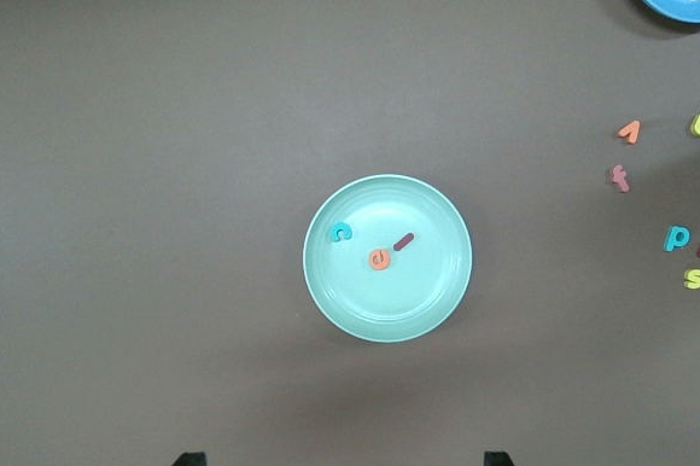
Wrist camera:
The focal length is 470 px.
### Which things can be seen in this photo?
A plate, several colourful letter shapes, part of a blue dish and two dark gripper tips are in view on or over a grey surface.

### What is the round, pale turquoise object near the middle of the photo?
It is a plate.

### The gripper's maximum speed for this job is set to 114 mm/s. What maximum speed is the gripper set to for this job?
The gripper's maximum speed is set to 114 mm/s.

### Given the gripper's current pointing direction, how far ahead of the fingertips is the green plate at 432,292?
approx. 41.0 centimeters

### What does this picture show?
It shows a grey surface seen from above, with a pale turquoise plate holding three small letter-like pieces, more colourful letters to the right, and the edge of a blue dish in the top right corner.

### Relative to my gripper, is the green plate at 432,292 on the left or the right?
right

